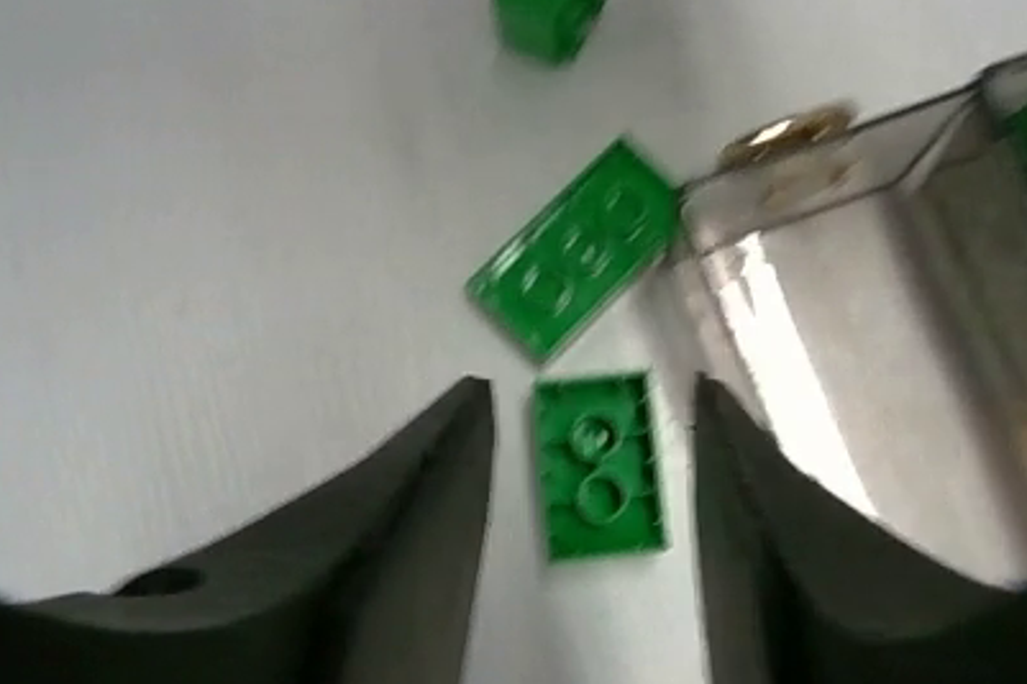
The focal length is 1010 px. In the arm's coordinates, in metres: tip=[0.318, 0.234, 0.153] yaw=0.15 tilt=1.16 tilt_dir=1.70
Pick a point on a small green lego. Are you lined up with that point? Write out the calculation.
Small green lego: pixel (598, 464)
Going straight down, the gripper lands at: (582, 476)
Offset right in the picture: about 0.004 m
Offset up in the picture: about 0.004 m
Picture right, in the arm's axes = (cos(yaw), sin(yaw)) = (cos(0.15), sin(0.15)) = (0.989, 0.149)
Picture up, in the arm's axes = (-sin(yaw), cos(yaw)) = (-0.149, 0.989)
Move = offset right * picture right + offset up * picture up = 0.004 * (0.989, 0.149) + 0.004 * (-0.149, 0.989) = (0.003, 0.005) m
New position = tip + move = (0.318, 0.234) + (0.003, 0.005) = (0.321, 0.239) m
Length of the move = sqrt(0.003^2 + 0.005^2) = 0.006 m
Lined up (within 0.02 m)? 0.006 < 0.02, so yes
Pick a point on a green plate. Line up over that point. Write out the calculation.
Green plate: pixel (574, 247)
Going straight down, the gripper lands at: (582, 476)
Offset right in the picture: about -0.004 m
Offset up in the picture: about 0.065 m
Picture right, in the arm's axes = (cos(yaw), sin(yaw)) = (cos(0.15), sin(0.15)) = (0.989, 0.149)
Picture up, in the arm's axes = (-sin(yaw), cos(yaw)) = (-0.149, 0.989)
Move = offset right * picture right + offset up * picture up = -0.004 * (0.989, 0.149) + 0.065 * (-0.149, 0.989) = (-0.014, 0.064) m
New position = tip + move = (0.318, 0.234) + (-0.014, 0.064) = (0.304, 0.298) m
Length of the move = sqrt((-0.014)^2 + 0.064^2) = 0.066 m
Lined up before the move (within 0.02 m)? 0.066 >= 0.02, so no
